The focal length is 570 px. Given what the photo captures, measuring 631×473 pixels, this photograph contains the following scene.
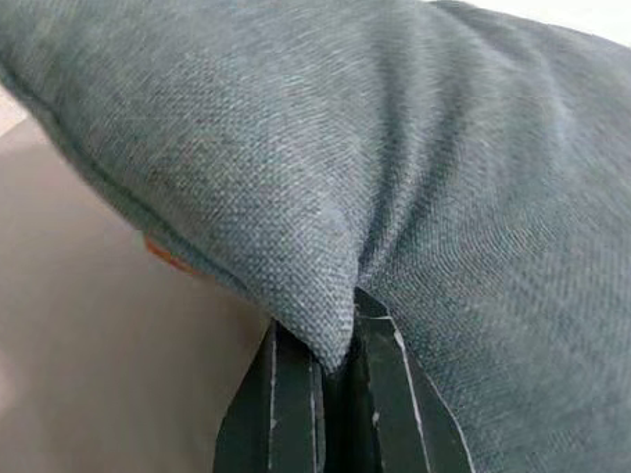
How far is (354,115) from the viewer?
0.104 m

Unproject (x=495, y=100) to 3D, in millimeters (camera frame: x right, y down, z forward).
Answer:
(40, -30, 126)

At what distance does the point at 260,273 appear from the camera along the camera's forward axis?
7.7 cm

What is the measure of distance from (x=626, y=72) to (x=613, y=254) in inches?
2.94

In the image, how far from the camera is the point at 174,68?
8.6 centimetres

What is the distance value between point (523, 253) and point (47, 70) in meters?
0.091

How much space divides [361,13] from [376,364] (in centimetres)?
8.1

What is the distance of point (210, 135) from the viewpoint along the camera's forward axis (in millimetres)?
80

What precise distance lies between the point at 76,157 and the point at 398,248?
59 millimetres

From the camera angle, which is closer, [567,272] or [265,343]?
[265,343]

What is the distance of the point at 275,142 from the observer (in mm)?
83

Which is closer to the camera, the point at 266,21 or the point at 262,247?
the point at 262,247

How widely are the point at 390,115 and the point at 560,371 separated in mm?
56

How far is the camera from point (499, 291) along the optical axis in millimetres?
104

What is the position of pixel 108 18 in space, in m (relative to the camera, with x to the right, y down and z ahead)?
(-0.035, -0.037, 0.094)

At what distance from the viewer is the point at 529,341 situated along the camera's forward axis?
0.330 feet

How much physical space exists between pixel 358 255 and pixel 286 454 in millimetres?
40

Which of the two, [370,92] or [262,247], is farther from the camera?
[370,92]

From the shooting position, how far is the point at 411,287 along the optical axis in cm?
10.3

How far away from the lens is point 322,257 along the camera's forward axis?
8.1cm

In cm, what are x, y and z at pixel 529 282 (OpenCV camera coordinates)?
(3.9, 0.8, 10.5)
